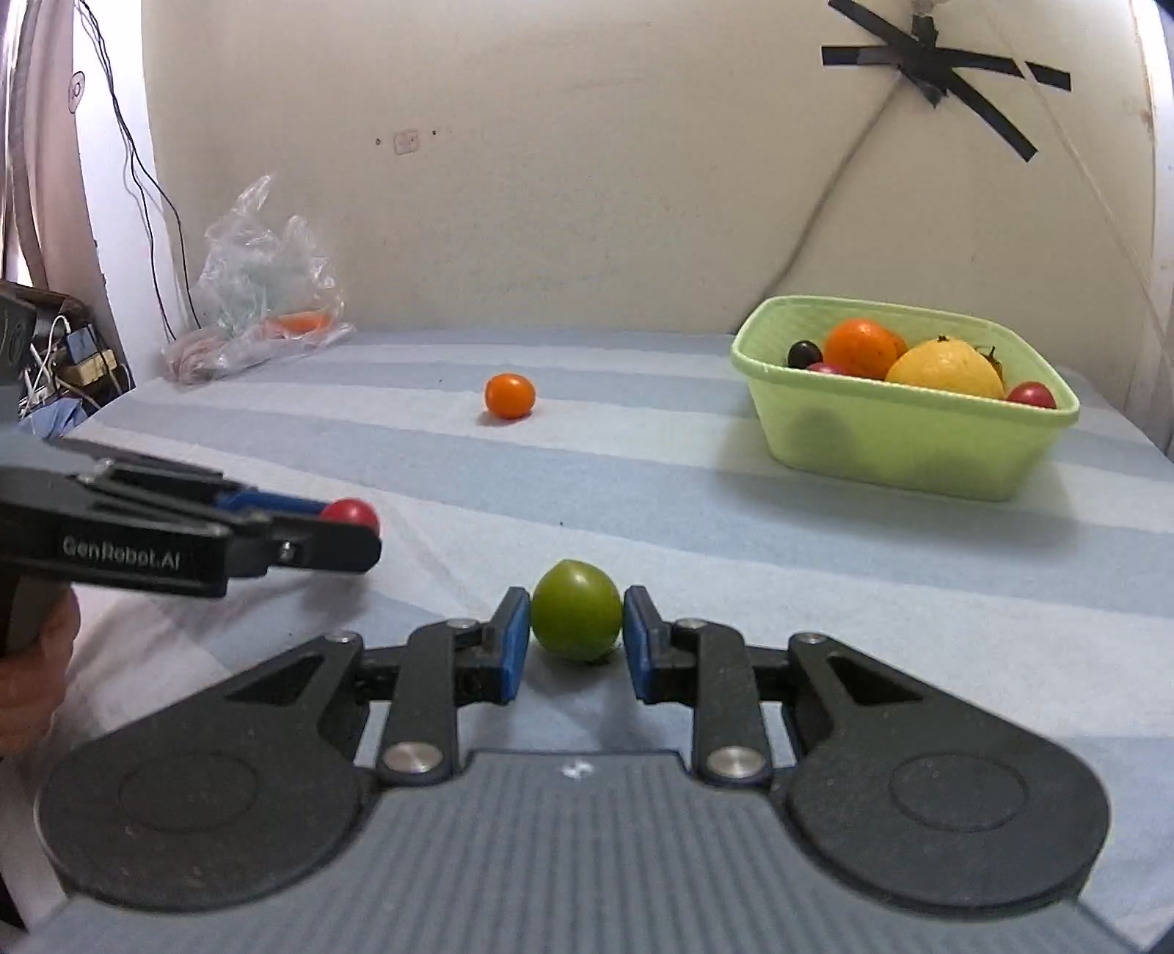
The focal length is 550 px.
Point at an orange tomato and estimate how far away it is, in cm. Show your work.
Pixel: (510, 395)
Opposite edges: (483, 396), (536, 396)
Size in the image = 536 - 483 = 53 px
True size ≈ 3.2 cm
Distance = focal length · true size / size in the image = 550 · 3.2 / 53 = 33.2 cm
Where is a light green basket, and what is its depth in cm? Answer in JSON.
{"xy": [902, 433], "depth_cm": 20.2}
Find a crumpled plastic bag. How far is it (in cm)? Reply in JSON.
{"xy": [264, 293], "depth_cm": 59.6}
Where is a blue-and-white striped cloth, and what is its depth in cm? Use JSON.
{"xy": [660, 470], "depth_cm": 26.5}
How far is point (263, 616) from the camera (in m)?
0.200
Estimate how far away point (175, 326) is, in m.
0.777
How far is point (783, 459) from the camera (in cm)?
25.1
